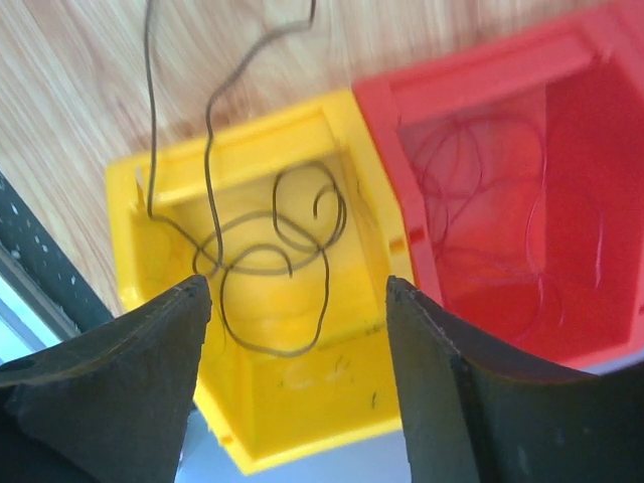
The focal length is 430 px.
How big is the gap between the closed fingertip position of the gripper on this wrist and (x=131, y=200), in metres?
0.092

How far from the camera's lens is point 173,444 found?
112mm

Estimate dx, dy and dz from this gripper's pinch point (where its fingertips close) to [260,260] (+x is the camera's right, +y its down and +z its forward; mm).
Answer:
(-29, -6, 117)

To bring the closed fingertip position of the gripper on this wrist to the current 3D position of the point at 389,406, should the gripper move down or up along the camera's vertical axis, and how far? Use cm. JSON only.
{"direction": "down", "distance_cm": 7.8}

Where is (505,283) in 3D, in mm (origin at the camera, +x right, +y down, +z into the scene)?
(126, 29, 299)

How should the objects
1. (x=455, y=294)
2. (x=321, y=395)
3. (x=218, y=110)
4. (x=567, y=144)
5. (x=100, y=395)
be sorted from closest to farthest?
1. (x=100, y=395)
2. (x=218, y=110)
3. (x=567, y=144)
4. (x=321, y=395)
5. (x=455, y=294)

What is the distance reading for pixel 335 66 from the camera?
0.718ft

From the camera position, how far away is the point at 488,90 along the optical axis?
193 millimetres

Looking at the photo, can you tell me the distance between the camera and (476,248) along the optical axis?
11.31 inches

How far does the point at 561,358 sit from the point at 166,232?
0.229 meters

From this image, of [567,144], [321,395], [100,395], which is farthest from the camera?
[321,395]

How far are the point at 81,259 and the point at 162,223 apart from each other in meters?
0.069

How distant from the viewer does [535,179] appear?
0.269 m

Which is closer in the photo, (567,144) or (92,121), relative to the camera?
(92,121)

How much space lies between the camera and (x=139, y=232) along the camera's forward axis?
7.48 inches

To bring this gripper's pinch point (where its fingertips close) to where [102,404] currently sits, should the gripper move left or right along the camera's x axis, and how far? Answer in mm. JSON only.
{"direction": "left", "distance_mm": 29}

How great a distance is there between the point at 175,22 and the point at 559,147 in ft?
0.702

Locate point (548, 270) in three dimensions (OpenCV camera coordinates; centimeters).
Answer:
(15.4, 2.0, 29.6)

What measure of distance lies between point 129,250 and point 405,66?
16.3cm

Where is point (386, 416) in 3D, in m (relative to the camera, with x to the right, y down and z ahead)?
(0.037, 0.100, 0.247)

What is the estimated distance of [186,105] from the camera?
0.709ft

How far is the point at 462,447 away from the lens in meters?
0.076

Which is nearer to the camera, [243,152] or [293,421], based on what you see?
[243,152]

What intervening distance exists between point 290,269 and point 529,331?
0.498 ft

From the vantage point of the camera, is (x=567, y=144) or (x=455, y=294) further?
(x=455, y=294)

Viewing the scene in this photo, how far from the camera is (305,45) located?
0.212 m

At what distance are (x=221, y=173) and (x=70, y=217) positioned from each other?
10.5cm
